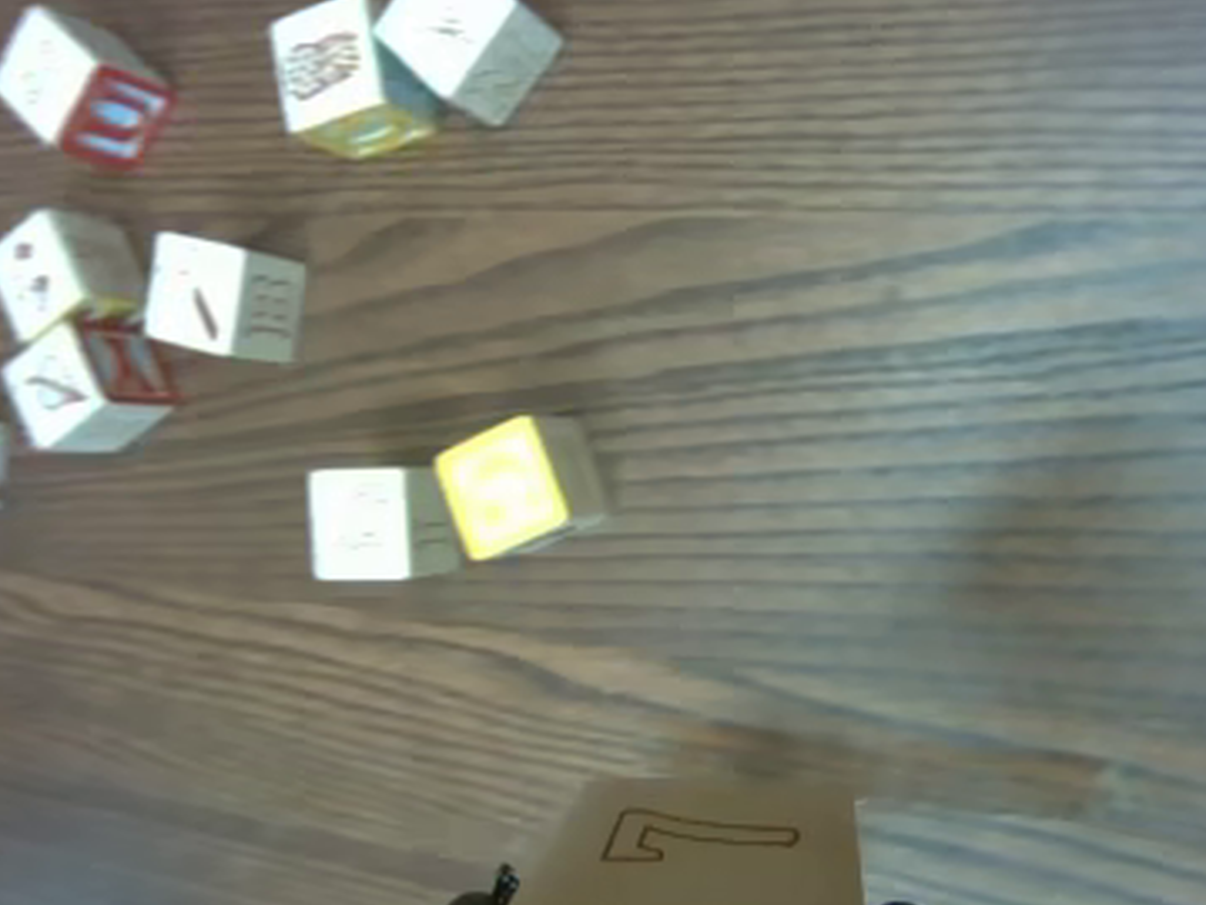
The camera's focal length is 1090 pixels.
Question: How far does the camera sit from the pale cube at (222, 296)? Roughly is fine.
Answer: 30cm.

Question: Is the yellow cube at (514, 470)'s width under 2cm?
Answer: No.

